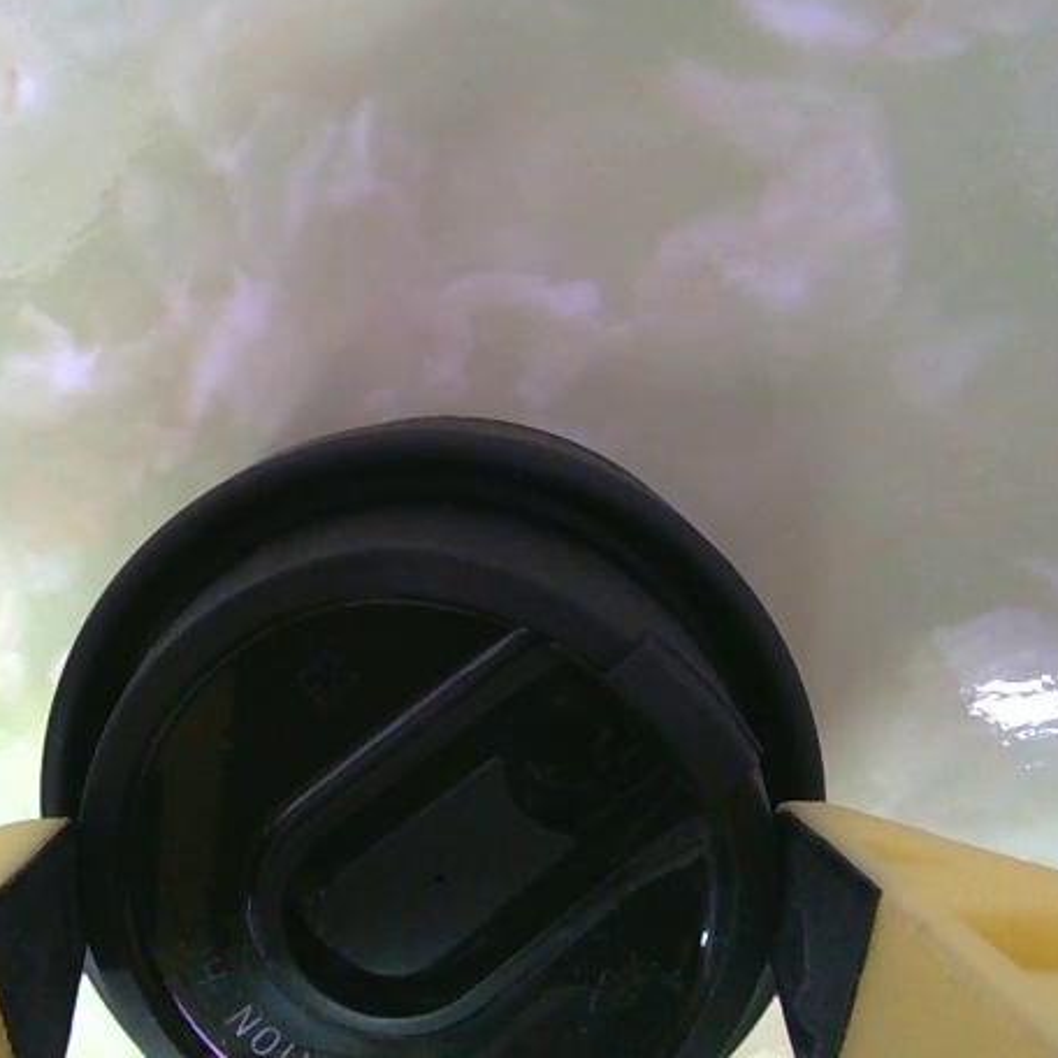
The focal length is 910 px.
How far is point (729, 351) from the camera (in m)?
0.12
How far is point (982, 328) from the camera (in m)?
0.11
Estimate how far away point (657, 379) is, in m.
0.12
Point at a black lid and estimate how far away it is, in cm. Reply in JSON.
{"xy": [430, 738], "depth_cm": 8.7}
